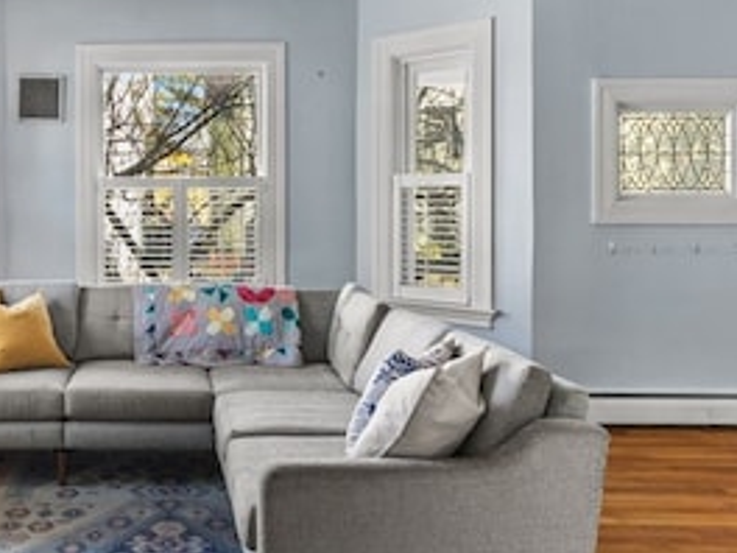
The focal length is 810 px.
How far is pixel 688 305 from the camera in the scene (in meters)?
4.85

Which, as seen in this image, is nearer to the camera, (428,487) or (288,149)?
(428,487)

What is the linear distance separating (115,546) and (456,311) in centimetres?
264

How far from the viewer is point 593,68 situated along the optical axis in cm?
466

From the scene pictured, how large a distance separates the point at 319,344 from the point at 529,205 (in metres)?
1.43

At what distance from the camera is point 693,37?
4777 mm

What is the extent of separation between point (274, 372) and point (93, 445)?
872 mm

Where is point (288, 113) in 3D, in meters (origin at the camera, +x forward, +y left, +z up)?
(5.04, 0.51, 1.03)

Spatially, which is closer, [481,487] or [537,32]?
[481,487]

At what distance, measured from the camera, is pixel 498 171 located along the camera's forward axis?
187 inches

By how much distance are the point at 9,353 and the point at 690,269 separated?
355 centimetres

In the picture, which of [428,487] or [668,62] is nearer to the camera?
[428,487]

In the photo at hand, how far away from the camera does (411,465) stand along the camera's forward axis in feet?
6.84

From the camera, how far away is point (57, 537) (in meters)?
2.73

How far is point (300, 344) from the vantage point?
3.90 meters

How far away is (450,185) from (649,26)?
4.26ft

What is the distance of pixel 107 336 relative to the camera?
378cm

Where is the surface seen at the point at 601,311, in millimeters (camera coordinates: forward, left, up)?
(4742, -1164, -165)

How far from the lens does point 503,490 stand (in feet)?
7.05

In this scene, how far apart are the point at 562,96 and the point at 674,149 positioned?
66 centimetres

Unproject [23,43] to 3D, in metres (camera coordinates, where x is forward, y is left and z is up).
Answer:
(4.61, 2.13, 1.46)
